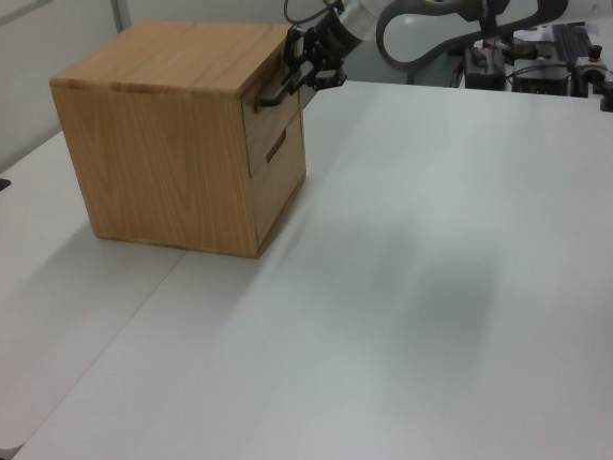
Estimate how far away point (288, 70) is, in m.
1.18
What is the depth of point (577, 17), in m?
0.88
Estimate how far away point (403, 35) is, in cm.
92.3
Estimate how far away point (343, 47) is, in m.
1.09
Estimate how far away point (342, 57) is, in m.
1.11
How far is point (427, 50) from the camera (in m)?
0.93
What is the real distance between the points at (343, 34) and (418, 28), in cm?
18.4
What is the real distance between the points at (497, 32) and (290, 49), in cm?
38.4
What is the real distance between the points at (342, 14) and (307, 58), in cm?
11.7
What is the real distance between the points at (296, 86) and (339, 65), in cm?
9.4
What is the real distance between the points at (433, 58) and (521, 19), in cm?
12.6
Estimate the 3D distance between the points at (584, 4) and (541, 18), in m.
0.06
